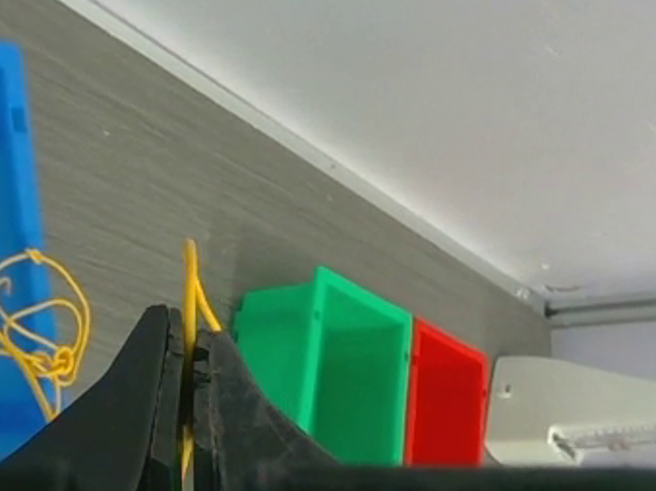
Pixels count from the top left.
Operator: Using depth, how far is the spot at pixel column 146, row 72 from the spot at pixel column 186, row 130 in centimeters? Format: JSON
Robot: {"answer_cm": 5}
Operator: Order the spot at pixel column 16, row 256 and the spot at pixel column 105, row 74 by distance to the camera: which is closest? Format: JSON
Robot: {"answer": "spot at pixel column 16, row 256"}
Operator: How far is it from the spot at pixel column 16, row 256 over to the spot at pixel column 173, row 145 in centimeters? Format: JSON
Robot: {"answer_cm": 25}
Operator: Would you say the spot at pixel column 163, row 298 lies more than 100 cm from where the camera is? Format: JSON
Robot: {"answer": false}
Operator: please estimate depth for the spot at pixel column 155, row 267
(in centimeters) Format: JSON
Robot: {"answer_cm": 57}
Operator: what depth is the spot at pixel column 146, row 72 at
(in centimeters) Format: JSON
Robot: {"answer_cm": 59}
